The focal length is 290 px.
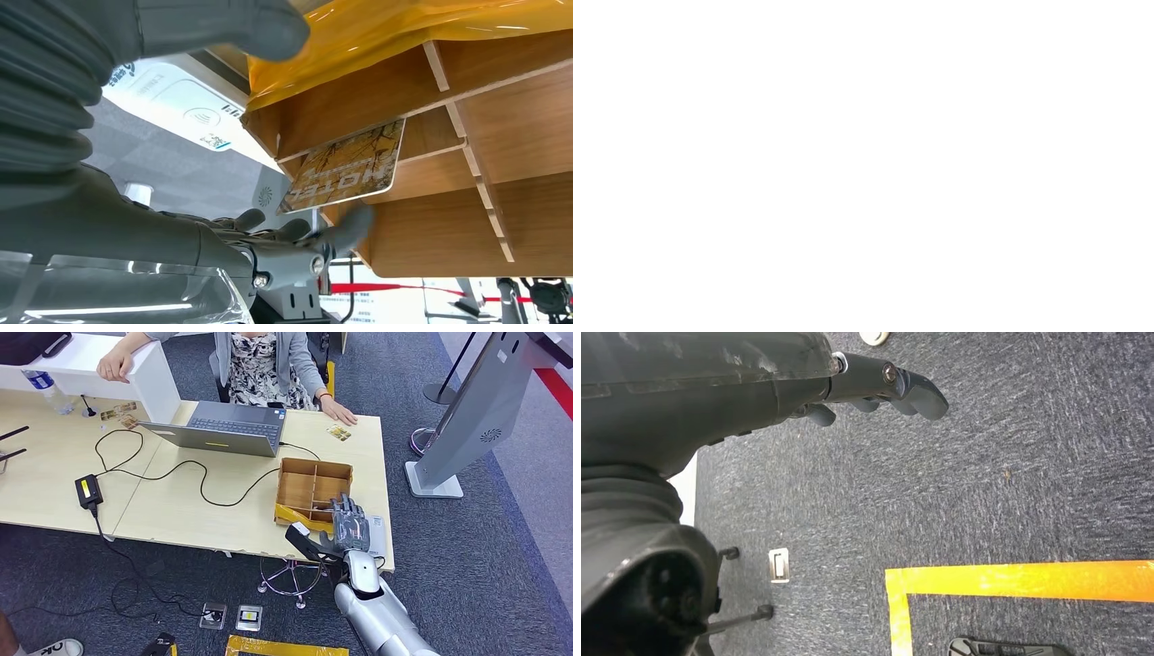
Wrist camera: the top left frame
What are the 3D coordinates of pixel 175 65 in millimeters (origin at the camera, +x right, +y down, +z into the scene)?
(-69, -63, 182)

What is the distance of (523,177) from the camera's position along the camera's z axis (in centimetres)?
19.5

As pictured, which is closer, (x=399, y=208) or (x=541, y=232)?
(x=541, y=232)

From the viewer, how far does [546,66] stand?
10.0 cm

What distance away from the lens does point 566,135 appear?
6.49 inches

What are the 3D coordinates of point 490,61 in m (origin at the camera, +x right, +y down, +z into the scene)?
(0.080, -0.041, 0.112)

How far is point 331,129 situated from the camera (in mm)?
156

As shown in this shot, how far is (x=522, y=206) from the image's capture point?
190mm

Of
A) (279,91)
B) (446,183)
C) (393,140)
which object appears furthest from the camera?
(446,183)

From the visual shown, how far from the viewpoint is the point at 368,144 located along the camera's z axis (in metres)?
0.131

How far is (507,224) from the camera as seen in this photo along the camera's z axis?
191mm

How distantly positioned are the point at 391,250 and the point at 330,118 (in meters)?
0.135

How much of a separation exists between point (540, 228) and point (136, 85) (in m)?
0.279

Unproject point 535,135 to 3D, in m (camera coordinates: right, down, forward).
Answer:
(0.147, -0.018, 0.170)

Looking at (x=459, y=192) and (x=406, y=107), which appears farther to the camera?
(x=459, y=192)

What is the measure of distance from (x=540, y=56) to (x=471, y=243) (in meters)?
0.141

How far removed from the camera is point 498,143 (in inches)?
7.09

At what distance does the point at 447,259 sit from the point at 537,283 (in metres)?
1.809

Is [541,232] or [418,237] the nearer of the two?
[541,232]

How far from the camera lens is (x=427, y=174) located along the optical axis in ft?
0.709

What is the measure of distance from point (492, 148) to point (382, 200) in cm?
9.4

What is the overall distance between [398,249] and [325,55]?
168mm

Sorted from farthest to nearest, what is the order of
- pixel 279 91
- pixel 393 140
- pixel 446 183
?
pixel 446 183 → pixel 279 91 → pixel 393 140
